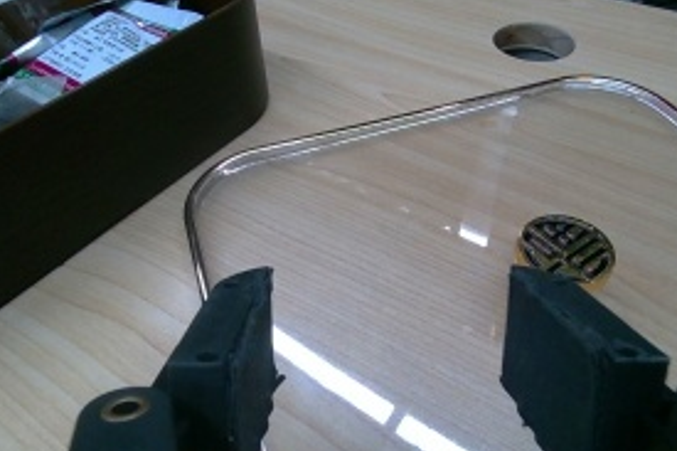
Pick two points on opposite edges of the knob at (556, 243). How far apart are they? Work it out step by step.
Physical size ≈ 3.1 cm
Edge pixels: (522, 232), (613, 263)
Size in pixels = √((613 - 522)² + (263 - 232)²) = 96 px
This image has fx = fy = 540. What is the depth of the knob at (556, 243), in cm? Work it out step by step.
Distance from the camera = focal length · physical size / size in pixels = 540 · 3.1 / 96 = 17.4 cm
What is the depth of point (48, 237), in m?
0.215
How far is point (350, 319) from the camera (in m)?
0.204
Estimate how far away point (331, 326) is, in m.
0.202
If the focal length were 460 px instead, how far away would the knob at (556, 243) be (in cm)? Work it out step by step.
Distance from the camera = focal length · physical size / size in pixels = 460 · 3.1 / 96 = 14.9 cm
